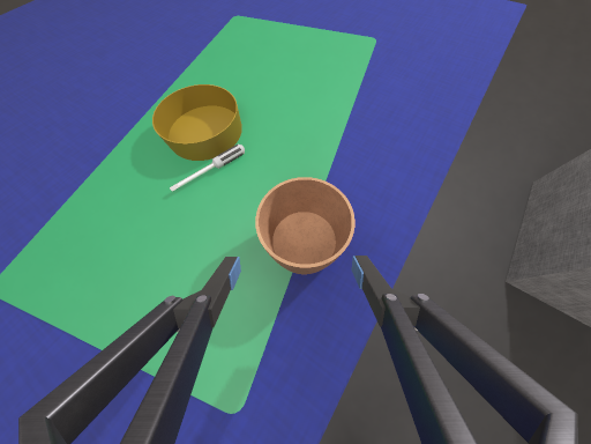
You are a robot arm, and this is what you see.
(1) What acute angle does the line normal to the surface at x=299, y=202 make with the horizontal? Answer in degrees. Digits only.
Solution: 7
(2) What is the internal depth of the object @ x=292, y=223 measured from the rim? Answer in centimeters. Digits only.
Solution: 5.4
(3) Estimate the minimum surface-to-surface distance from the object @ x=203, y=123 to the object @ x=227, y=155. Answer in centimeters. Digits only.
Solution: 0.7
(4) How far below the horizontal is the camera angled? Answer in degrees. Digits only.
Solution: 66
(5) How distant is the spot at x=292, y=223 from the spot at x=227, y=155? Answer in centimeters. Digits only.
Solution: 12.1
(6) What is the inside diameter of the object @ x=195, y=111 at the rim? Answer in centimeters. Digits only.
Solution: 10.5
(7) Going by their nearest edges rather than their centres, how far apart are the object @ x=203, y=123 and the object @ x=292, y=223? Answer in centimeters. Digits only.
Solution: 12.0
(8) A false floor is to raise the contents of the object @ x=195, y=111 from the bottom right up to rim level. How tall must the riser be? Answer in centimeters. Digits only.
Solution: 3.0
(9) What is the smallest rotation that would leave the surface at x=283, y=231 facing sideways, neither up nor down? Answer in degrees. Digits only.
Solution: 89
